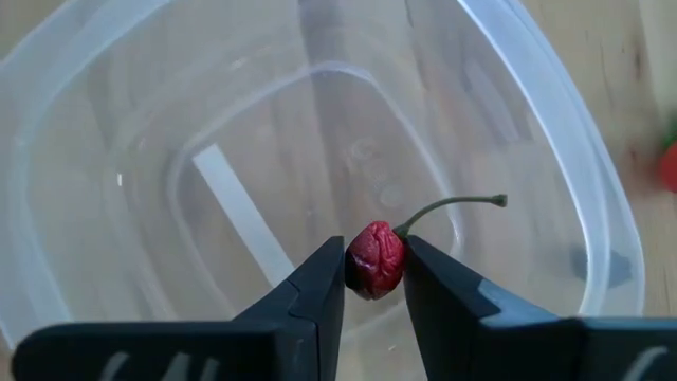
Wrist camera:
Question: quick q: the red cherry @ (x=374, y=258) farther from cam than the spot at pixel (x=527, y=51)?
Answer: no

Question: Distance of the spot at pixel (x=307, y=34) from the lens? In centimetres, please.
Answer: 13.6 cm

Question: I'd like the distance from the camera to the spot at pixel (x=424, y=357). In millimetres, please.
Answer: 85 mm

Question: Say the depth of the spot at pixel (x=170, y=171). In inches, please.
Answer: 5.6 in

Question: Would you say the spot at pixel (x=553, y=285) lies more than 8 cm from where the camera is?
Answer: yes

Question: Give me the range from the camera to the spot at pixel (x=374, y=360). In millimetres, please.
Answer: 139 mm

